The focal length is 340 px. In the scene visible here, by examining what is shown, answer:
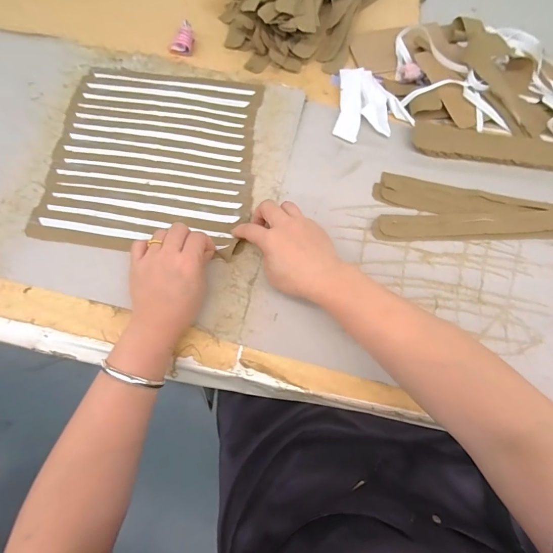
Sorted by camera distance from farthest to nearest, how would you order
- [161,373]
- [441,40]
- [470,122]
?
1. [441,40]
2. [470,122]
3. [161,373]

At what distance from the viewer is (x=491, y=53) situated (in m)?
0.499

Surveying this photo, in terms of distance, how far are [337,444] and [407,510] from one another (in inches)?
4.66

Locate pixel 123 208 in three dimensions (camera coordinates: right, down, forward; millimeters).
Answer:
(-191, -85, 424)

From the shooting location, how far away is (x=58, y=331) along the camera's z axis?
37.6cm

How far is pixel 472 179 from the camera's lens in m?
0.458

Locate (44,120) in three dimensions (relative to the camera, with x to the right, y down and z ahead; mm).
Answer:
(-321, -217, 472)

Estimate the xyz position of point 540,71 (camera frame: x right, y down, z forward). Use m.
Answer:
(0.387, -0.301, 0.500)

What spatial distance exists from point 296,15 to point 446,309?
0.446m

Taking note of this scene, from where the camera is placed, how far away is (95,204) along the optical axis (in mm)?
424

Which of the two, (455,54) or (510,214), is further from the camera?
(455,54)

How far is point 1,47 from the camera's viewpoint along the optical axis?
0.512m

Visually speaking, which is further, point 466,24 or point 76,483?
point 466,24

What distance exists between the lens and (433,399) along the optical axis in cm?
27.3

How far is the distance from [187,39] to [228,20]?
0.087 metres

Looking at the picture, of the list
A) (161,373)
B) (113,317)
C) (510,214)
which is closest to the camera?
(161,373)

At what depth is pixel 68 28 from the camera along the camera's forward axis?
0.529 meters

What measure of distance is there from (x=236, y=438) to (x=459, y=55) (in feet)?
2.112

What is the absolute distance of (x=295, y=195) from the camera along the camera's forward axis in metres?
0.443

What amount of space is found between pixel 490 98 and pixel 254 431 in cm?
57.8

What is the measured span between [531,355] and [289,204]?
1.028 feet

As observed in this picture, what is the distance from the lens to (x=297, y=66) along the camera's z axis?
51.3 centimetres

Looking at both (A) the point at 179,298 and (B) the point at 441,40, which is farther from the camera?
(B) the point at 441,40
